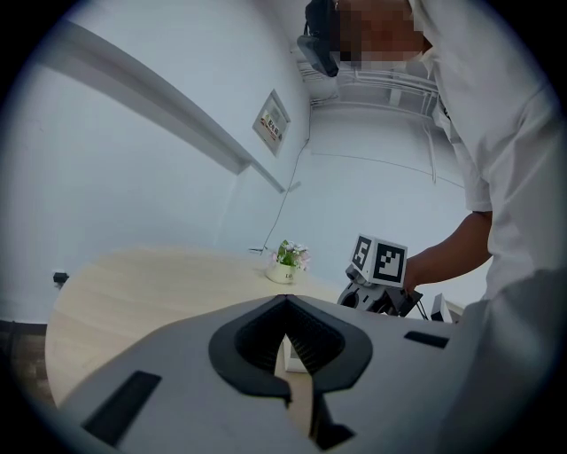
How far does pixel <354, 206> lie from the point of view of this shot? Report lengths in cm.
The depth is 148 cm.
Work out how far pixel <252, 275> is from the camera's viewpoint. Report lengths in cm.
Maybe 55 cm.
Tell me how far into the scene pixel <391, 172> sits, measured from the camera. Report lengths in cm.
Its depth is about 133 cm.
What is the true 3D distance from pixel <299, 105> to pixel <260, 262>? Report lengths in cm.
207 cm
